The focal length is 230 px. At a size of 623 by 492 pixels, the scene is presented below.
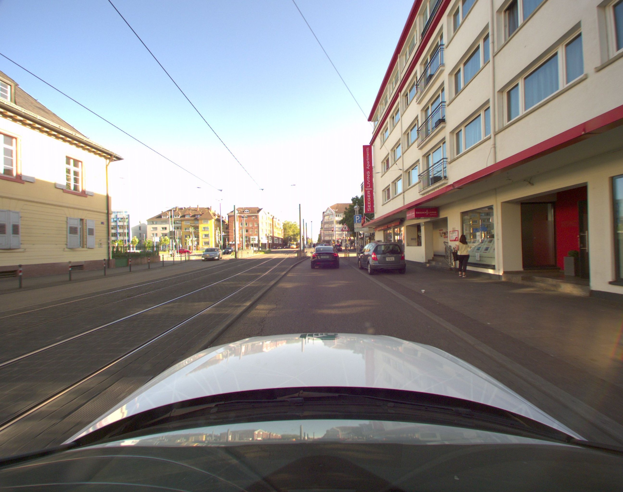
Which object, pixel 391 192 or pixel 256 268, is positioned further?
pixel 391 192

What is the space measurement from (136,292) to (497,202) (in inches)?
516

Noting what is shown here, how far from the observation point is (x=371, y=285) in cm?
848

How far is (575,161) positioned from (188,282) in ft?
43.6

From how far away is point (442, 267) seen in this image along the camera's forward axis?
12.2 metres

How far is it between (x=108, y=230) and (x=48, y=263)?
15.1 ft

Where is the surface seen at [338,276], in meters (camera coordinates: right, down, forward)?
(1.08, 1.53, 11.38)

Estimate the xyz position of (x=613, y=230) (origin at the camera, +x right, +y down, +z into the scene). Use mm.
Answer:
(6719, -325, 5255)

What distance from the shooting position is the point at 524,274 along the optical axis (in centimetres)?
783

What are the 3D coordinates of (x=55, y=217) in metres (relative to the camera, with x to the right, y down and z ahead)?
(-16.41, -1.70, 14.68)

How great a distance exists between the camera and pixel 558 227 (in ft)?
27.2

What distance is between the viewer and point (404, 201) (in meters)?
17.1

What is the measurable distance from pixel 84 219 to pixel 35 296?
10809 mm

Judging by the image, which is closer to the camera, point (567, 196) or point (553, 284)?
point (553, 284)

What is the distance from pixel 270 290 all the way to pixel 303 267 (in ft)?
27.9

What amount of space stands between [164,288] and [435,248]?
55.0 feet

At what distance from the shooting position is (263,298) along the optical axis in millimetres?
6758

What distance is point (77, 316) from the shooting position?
513cm

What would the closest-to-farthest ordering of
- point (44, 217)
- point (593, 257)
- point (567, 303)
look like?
point (567, 303)
point (593, 257)
point (44, 217)

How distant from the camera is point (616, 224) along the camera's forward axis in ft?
17.5

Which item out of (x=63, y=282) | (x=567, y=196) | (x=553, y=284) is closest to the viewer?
(x=553, y=284)

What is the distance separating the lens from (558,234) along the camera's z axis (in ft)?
27.2

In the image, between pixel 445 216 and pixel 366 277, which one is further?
pixel 445 216
